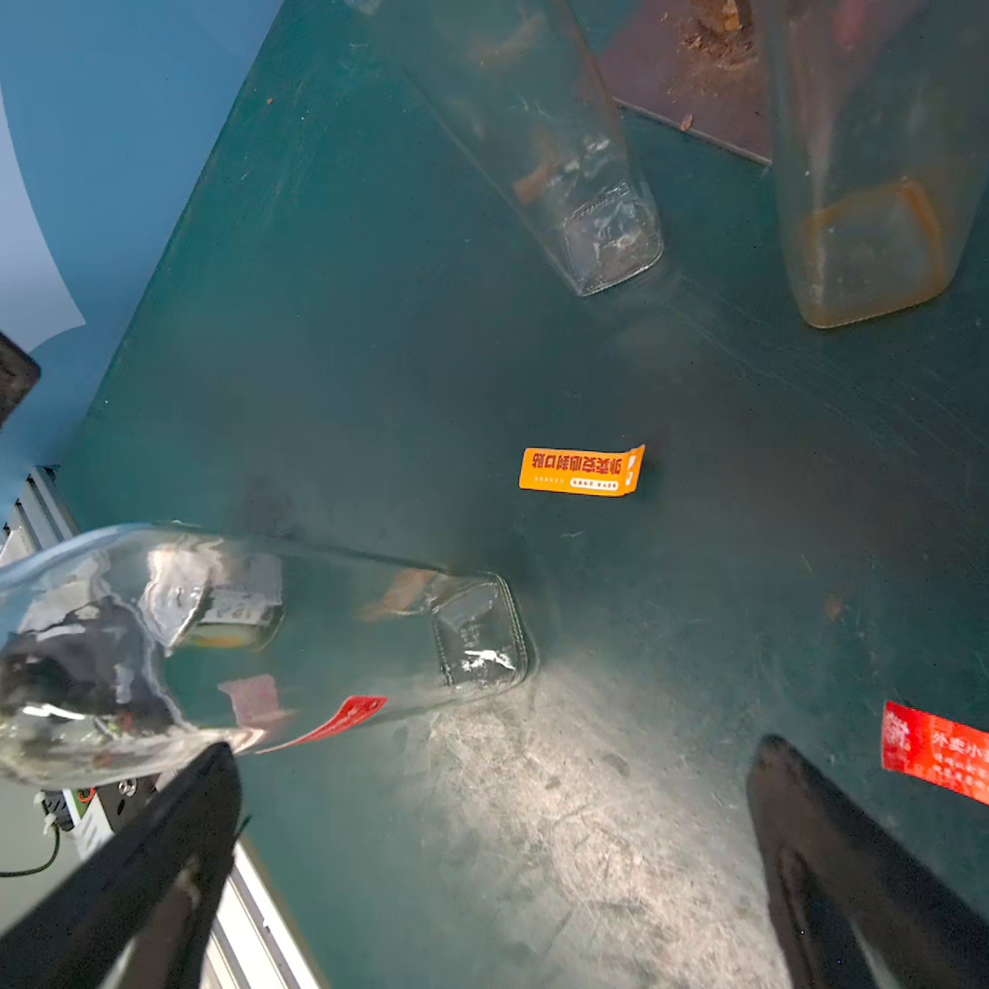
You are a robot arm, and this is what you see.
Prompt: Where is the red label @ <341, 718> left-right relative to the gripper fingers, and how far? A rough figure will do.
Response: left 4 centimeters

Prompt: Camera-to-red label @ <341, 718> range? A rough figure will do.
Response: 17 centimeters

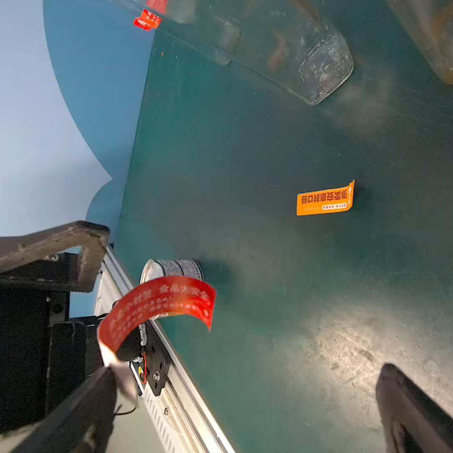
Prompt: Where is the curled red label strip left-right relative to the gripper fingers, and how far? A rough figure will do.
Response: left 4 centimeters

Prompt: Camera-to-orange label range? A rough figure will do.
Response: 27 centimeters

